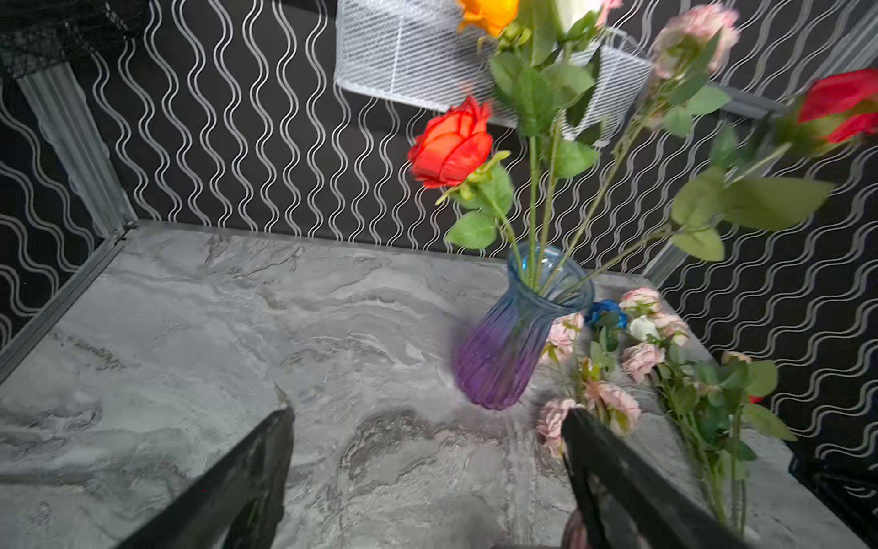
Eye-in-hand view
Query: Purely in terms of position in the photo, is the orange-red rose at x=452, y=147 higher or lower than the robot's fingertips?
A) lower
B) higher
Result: B
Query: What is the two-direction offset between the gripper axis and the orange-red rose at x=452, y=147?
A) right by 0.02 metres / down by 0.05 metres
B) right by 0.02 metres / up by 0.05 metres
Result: B
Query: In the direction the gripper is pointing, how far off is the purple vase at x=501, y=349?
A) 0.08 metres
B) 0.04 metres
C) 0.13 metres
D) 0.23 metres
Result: D
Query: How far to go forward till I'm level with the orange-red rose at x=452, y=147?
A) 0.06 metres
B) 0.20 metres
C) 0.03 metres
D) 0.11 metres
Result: B
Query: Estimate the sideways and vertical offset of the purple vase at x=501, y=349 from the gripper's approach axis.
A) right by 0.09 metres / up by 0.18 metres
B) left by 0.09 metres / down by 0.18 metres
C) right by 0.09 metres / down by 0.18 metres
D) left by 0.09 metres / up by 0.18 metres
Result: C
